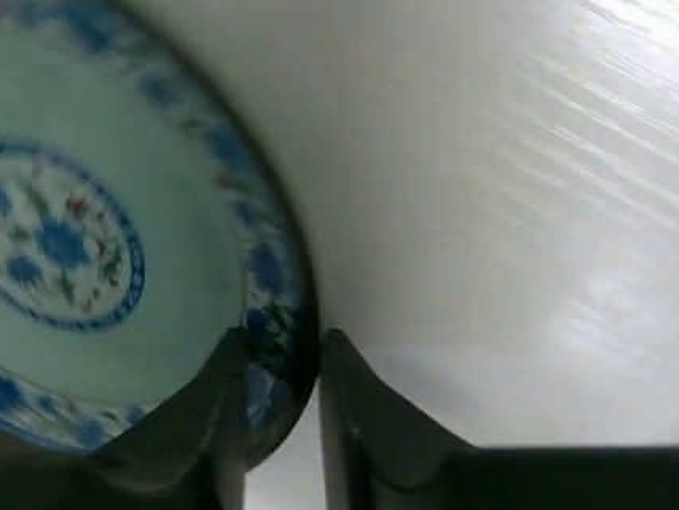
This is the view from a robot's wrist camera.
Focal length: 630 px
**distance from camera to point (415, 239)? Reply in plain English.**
Estimated at 12.8 cm.

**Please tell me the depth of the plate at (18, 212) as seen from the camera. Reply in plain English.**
Somewhere near 12.7 cm.

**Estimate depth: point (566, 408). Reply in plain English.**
I'd estimate 14.4 cm.

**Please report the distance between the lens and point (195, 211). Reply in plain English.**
Around 12.3 cm.

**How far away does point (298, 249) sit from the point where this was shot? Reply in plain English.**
12.7 cm or so.

